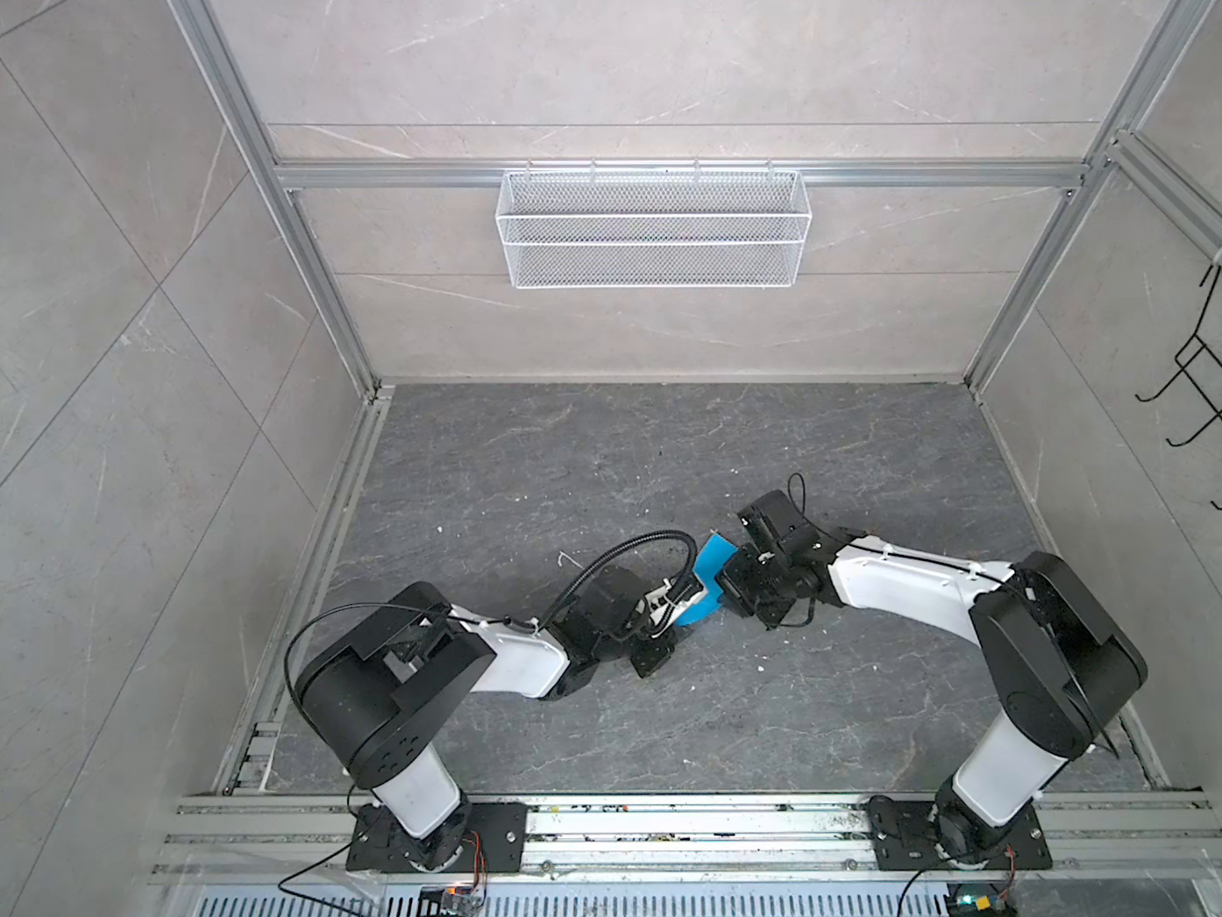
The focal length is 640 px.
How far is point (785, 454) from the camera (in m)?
1.13
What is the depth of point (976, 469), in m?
1.11
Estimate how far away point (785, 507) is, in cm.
75.2
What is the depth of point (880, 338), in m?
1.20
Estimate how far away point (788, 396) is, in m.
1.22
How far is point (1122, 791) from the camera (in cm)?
78.8
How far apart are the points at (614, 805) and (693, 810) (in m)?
0.10
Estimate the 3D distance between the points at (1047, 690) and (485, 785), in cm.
63.9
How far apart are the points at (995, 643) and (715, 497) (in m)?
0.61
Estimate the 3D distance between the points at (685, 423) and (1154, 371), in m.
0.69
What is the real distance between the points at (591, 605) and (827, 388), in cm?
71.4
